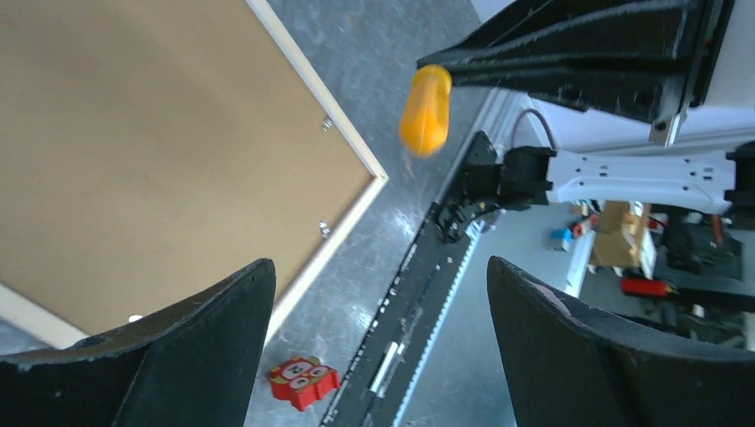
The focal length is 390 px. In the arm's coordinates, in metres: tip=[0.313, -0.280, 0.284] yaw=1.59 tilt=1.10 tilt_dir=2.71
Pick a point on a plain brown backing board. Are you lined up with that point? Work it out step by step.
Plain brown backing board: at (176, 173)
Going straight down, the gripper lands at: (194, 246)
Error right in the image: about -0.017 m
Error up in the image: about 0.065 m
Image right, in the arm's axes = (cos(yaw), sin(yaw)) = (cos(1.59), sin(1.59)) = (-0.019, 1.000)
Image up, in the arm's axes = (-sin(yaw), cos(yaw)) = (-1.000, -0.019)
Move = error right * image right + error up * image up = -0.017 * (-0.019, 1.000) + 0.065 * (-1.000, -0.019) = (-0.065, -0.018) m
Goal = tip + move = (0.313, -0.280) + (-0.065, -0.018) = (0.248, -0.298) m
Distance to move = sqrt((-0.065)^2 + (-0.018)^2) = 0.067 m
Lined up (within 0.02 m)? 0.067 >= 0.02, so no
